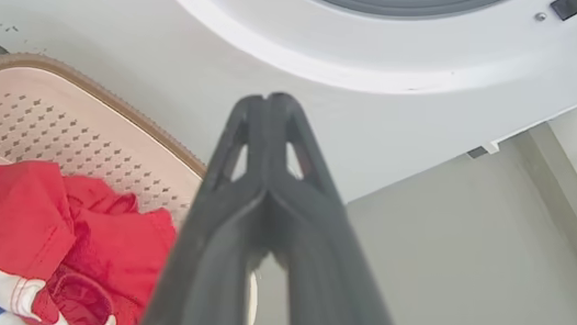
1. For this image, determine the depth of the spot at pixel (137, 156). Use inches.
About 21.2 inches
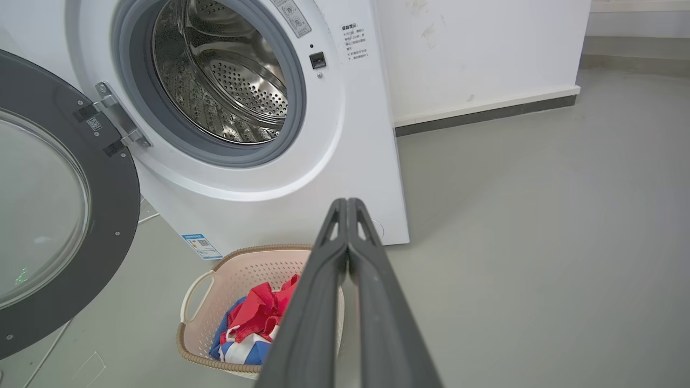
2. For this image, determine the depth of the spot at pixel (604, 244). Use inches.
About 22.1 inches
